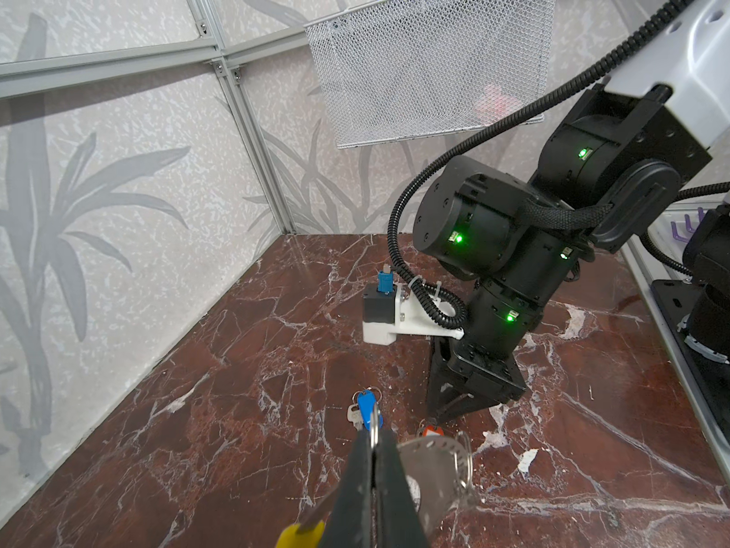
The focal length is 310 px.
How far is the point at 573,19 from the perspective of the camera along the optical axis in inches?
17.74

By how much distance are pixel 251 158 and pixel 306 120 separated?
6.64 inches

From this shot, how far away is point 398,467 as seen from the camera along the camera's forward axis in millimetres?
76

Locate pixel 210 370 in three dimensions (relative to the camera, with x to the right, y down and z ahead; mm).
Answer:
(-238, 139, 485)

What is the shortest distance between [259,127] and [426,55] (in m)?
0.414

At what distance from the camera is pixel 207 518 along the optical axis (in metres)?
0.323

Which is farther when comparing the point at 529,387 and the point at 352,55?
the point at 352,55

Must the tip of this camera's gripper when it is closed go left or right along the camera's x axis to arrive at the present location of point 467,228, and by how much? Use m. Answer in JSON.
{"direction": "right", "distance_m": 0.069}

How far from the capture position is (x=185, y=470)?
368 mm

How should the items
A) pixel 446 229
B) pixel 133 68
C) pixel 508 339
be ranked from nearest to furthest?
pixel 446 229 < pixel 508 339 < pixel 133 68

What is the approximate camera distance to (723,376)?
0.969 feet

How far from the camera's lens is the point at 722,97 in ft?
0.528

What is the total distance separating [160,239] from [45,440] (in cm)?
30.9

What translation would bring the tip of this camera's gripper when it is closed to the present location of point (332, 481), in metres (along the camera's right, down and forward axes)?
(-0.036, 0.150, 0.227)

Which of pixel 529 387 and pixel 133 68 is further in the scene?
pixel 133 68

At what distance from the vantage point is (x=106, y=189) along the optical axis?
49.1 cm

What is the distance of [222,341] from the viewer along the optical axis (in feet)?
1.735

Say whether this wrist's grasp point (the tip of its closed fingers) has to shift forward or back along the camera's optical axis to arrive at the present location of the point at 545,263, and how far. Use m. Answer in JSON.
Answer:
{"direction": "forward", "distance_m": 0.130}

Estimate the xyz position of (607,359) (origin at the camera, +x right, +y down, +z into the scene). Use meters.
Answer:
(0.283, 0.093, 0.348)

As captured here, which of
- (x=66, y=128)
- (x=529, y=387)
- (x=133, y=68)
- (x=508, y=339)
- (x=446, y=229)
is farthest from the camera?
(x=133, y=68)

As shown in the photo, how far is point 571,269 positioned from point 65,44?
26.72 inches

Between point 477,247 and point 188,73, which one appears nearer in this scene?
point 477,247

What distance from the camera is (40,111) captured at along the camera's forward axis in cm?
41.9

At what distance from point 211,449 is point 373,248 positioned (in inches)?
16.57

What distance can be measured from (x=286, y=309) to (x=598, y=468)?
1.528 ft

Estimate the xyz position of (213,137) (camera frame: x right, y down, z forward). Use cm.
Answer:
(-31.8, -26.9, 65.7)

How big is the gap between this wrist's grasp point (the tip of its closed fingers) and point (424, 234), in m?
0.164
